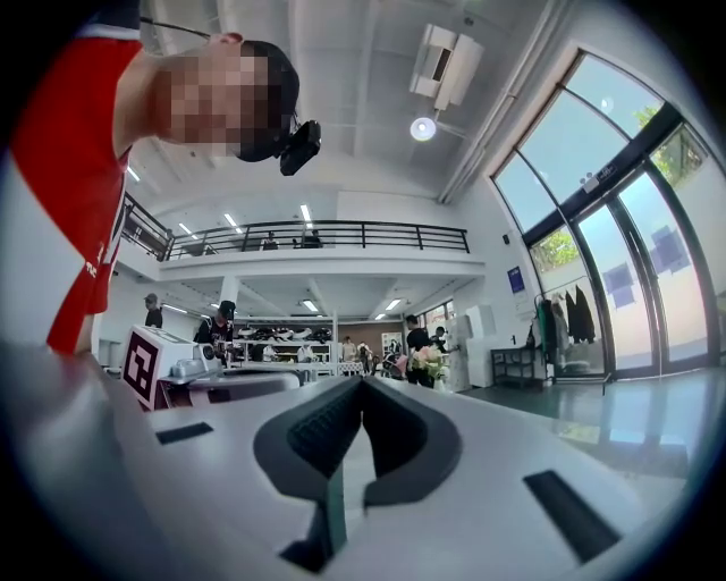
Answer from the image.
Find the real distance, not the image one, between the surface at (365,158) and the surface at (511,380). Approximately 20.9 feet
What depth would a depth sensor at the camera report for the surface at (488,169)? Approximately 9.6 feet
What is the distance between the camera and the surface at (346,141)? Approximately 12.4 feet
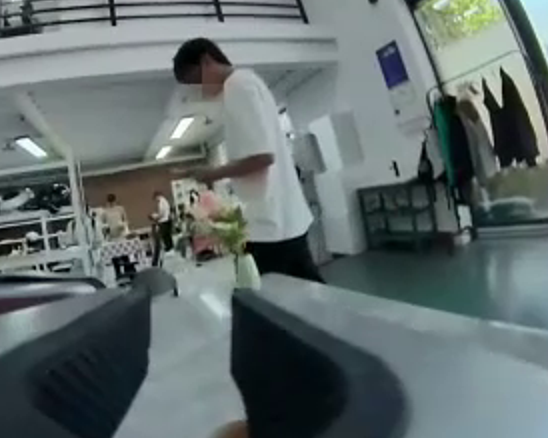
Find the real distance, not the image one, between the surface at (437,153) and the surface at (123,249). Approximately 17.4 feet
What depth would a depth sensor at the camera report for the surface at (123,249)? Approximately 17.8 feet
What is the distance between the camera and the surface at (213,391)? Approximately 1.6 feet
